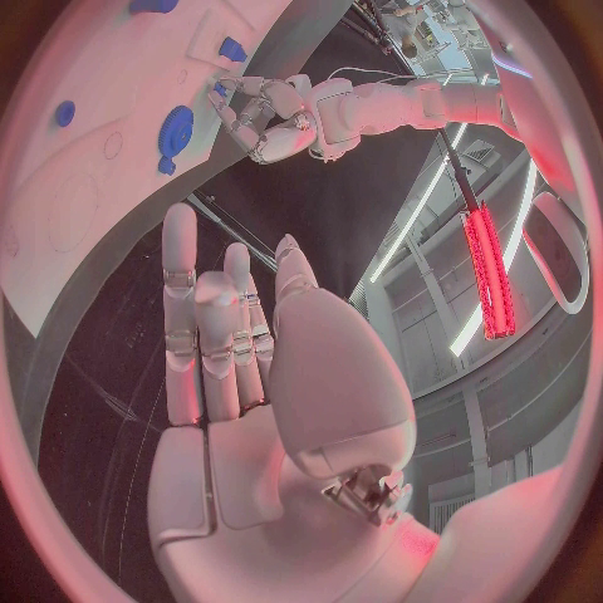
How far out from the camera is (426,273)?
1929 mm

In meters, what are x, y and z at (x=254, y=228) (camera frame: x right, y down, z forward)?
(-0.235, -0.333, 0.914)

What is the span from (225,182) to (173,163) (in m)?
0.72

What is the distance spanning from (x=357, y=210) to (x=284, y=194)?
1.320ft

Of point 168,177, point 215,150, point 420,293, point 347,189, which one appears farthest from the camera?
point 420,293

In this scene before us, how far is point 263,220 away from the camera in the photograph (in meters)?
0.89

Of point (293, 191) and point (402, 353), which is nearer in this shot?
point (293, 191)

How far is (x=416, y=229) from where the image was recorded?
2.62m

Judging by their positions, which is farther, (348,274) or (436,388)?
(436,388)

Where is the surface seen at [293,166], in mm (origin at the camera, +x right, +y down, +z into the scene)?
(-11, -529, 730)

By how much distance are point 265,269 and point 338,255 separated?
1.468 ft

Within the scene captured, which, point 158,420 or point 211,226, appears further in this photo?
point 211,226

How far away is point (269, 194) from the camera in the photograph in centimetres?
80.7

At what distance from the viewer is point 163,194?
208mm

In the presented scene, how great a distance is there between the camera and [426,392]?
1425mm

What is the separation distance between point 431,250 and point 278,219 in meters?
2.92

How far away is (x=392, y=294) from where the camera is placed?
2.88 m

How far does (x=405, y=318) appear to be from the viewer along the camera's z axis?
2.55 m

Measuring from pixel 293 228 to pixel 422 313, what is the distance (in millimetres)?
2550

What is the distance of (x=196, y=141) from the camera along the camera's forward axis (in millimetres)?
210

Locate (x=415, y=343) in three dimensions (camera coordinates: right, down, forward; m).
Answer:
(1.897, 0.547, 2.248)

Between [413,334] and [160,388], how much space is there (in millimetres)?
3050

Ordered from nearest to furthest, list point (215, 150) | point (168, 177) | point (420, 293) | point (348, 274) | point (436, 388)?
point (168, 177), point (215, 150), point (348, 274), point (436, 388), point (420, 293)
